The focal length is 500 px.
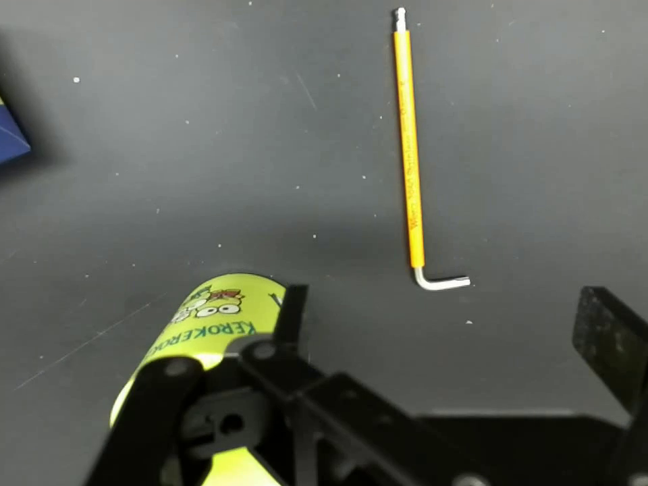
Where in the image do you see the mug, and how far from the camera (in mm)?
[210,331], 233 mm

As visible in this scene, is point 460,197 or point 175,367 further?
point 460,197

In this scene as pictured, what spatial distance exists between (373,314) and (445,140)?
0.115 metres

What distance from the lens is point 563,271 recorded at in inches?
11.82

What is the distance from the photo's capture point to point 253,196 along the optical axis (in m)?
0.289

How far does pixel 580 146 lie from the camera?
0.905ft

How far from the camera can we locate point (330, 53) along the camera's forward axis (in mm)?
264

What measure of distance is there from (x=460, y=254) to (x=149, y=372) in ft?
0.739

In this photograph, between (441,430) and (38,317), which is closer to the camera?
(441,430)

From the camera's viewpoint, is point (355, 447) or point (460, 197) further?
point (460, 197)

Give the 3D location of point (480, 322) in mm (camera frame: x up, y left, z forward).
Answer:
(-51, -101, 312)

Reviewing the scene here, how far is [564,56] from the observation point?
26.2 cm

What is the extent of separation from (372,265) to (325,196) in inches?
2.04

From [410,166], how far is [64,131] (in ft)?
0.624

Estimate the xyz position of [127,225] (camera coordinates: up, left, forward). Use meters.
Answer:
(0.010, 0.114, 0.295)

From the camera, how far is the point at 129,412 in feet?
0.314

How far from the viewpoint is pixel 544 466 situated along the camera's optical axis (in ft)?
0.267

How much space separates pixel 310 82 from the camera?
269 mm
